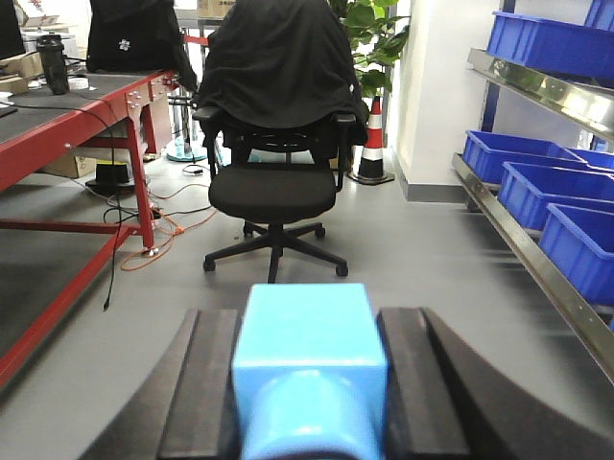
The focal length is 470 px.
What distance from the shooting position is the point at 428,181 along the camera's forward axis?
8.529 ft

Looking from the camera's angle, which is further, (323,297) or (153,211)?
(153,211)

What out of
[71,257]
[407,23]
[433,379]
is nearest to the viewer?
[433,379]

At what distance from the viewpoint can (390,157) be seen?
3.195m

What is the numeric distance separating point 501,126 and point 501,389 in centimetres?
258.7

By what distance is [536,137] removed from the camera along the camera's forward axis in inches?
96.10

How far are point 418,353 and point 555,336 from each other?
6.109 ft

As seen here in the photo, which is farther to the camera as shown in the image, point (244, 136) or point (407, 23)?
point (407, 23)

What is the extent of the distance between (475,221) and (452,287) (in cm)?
63.3

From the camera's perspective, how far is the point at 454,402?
0.081m

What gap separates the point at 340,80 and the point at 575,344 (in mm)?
1289

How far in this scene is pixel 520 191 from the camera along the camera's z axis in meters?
1.752

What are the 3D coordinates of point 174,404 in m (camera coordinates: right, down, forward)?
(-0.022, 0.031, 0.079)

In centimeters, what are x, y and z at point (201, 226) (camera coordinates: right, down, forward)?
(-52.3, 6.1, 236.9)

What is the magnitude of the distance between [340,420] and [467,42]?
2479mm

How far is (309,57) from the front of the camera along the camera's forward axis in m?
1.912

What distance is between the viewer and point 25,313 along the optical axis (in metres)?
1.766

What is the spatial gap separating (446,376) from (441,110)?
2.495m

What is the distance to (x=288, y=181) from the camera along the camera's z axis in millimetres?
1835

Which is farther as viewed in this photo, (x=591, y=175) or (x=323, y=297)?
(x=591, y=175)

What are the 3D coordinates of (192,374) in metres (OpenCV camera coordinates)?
(-0.021, 0.029, 0.086)

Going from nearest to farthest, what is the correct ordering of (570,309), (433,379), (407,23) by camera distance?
(433,379)
(570,309)
(407,23)

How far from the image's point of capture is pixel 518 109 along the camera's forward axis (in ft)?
7.853
